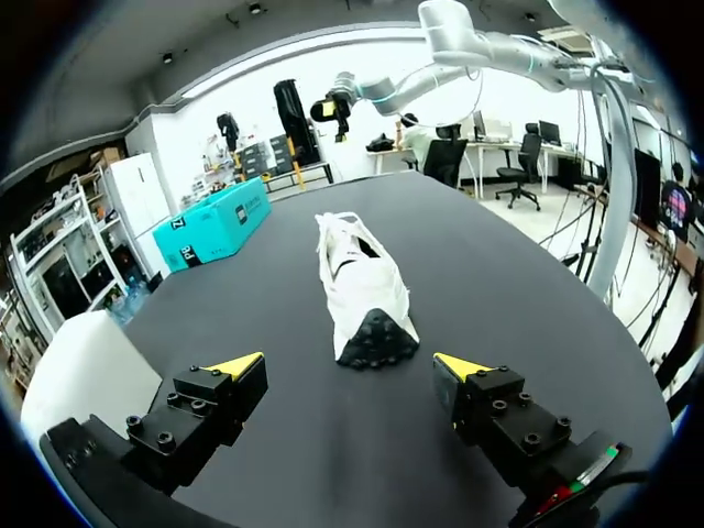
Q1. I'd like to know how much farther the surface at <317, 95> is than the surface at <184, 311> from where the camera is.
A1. Approx. 212 centimeters

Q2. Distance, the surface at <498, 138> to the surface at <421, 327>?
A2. Approx. 390 centimeters

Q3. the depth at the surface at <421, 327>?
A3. Approx. 26 centimeters

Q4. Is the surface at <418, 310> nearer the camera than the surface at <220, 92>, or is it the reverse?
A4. The surface at <418, 310>

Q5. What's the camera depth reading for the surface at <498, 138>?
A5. Approx. 264 centimeters

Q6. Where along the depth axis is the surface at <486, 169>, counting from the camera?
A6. Approx. 294 centimeters

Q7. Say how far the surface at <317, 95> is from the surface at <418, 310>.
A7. Approx. 336 centimeters

